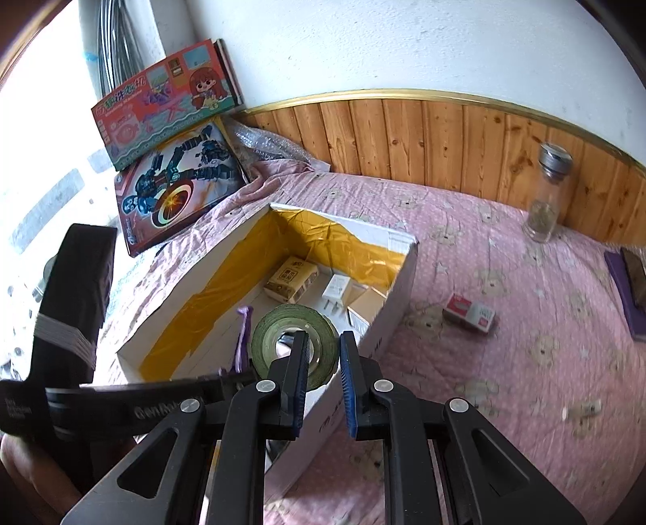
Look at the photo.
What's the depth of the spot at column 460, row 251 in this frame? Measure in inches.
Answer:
14.7 inches
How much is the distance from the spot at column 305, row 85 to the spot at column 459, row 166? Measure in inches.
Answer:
17.2 inches
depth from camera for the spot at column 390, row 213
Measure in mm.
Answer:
483 millimeters
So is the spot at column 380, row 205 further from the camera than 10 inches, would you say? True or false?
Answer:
true
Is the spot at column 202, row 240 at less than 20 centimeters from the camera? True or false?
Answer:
false
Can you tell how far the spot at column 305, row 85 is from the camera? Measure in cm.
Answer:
51.8 centimeters
